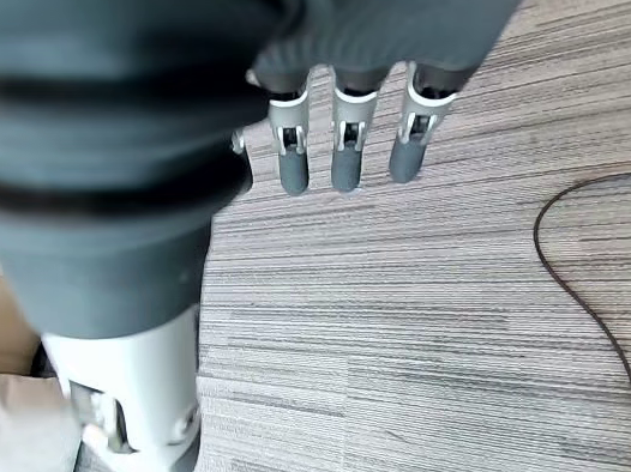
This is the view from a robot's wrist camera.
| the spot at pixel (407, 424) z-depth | 558 mm. |
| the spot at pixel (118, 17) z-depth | 40 mm. |
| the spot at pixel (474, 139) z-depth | 657 mm. |
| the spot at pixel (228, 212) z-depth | 820 mm. |
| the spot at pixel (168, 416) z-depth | 84 mm. |
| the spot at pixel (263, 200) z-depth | 795 mm. |
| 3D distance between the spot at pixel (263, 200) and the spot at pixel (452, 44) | 730 mm. |
